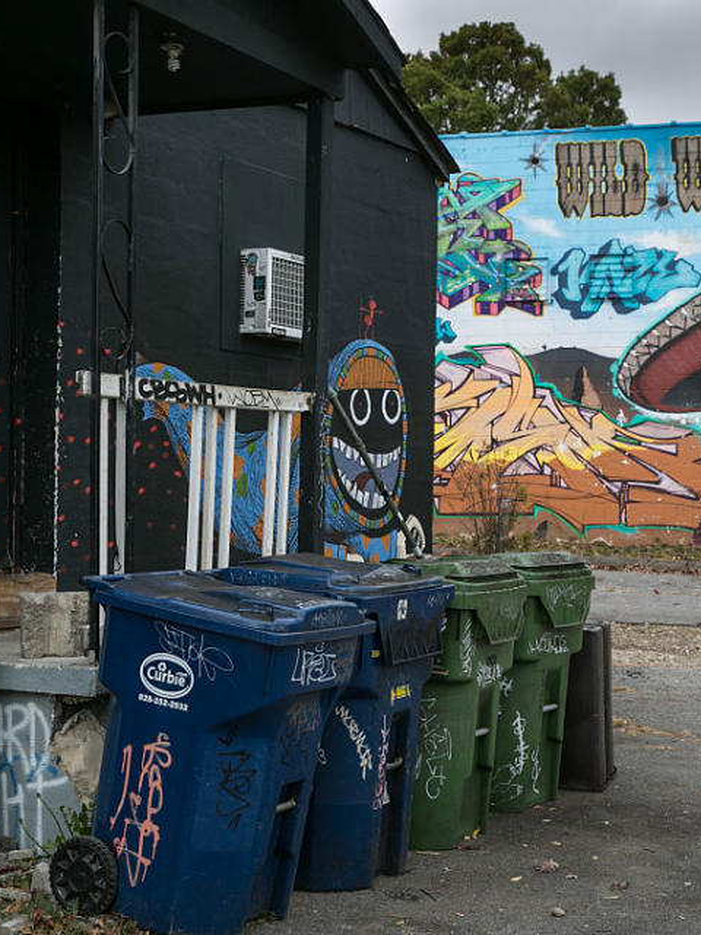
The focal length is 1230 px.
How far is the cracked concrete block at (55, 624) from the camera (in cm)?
516.4
